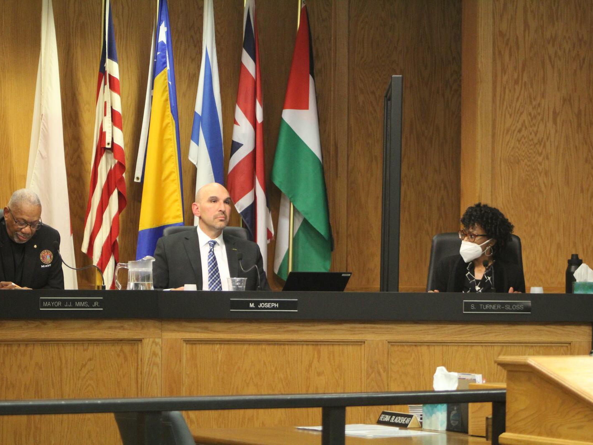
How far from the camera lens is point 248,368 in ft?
20.8

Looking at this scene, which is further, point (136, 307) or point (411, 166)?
point (411, 166)

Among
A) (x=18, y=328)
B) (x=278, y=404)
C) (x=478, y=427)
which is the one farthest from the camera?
(x=18, y=328)

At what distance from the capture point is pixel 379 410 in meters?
6.29

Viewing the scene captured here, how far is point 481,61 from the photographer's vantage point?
10367 millimetres

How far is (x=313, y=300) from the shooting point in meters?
6.47

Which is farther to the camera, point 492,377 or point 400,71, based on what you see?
point 400,71

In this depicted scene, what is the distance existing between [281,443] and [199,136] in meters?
6.92

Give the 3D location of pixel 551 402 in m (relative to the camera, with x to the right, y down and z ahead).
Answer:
(0.45, 0.32, 2.83)

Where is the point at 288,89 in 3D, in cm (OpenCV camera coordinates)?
(-5, -88, 1067)

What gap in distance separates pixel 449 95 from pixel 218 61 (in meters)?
1.68

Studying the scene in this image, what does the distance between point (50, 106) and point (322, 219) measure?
6.41ft

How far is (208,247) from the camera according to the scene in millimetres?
8320

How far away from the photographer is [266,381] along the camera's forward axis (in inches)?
250

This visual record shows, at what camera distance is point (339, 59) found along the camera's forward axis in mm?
11118

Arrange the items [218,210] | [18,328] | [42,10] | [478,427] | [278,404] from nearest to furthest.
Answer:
[278,404]
[478,427]
[18,328]
[218,210]
[42,10]

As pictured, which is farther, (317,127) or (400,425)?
(317,127)

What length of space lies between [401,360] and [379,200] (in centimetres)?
486

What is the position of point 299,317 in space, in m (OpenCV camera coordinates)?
(0.01, 0.38, 6.44)

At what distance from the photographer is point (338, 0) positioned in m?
11.2

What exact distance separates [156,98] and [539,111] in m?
2.48

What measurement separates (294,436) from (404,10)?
7.73 meters

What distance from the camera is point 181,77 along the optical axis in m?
10.8
